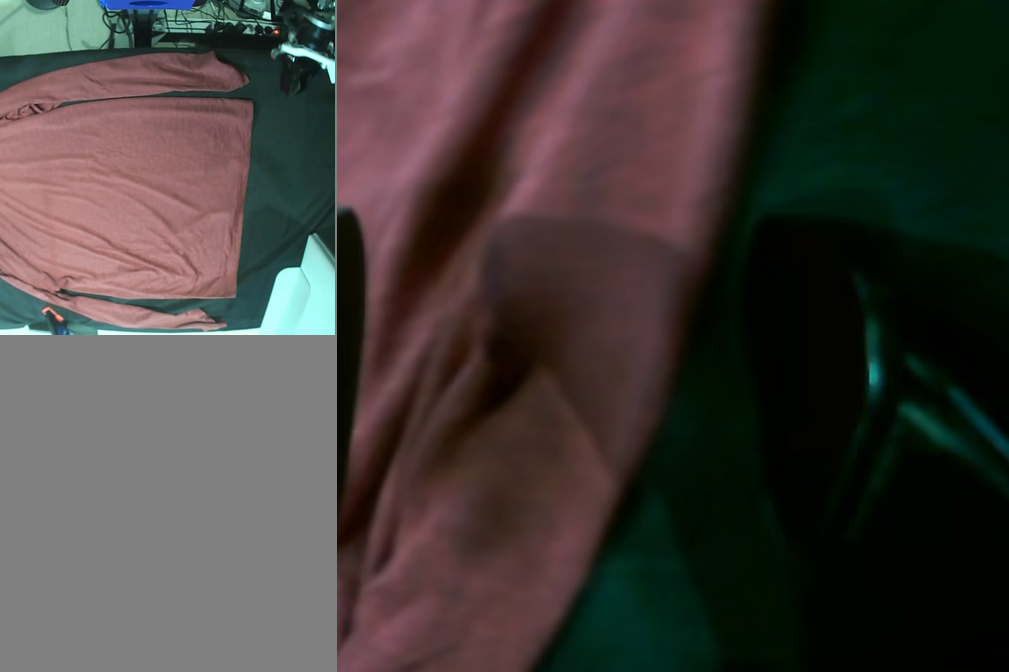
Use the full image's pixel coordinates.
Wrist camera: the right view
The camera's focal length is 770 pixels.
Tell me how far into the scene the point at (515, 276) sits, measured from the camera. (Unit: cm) 13.9 cm
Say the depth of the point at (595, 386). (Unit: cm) 13.7 cm
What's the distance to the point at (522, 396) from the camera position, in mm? 147 mm
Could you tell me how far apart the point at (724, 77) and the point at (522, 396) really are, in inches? 2.7 in
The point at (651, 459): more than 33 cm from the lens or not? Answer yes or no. no
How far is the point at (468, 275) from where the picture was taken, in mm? 147 mm
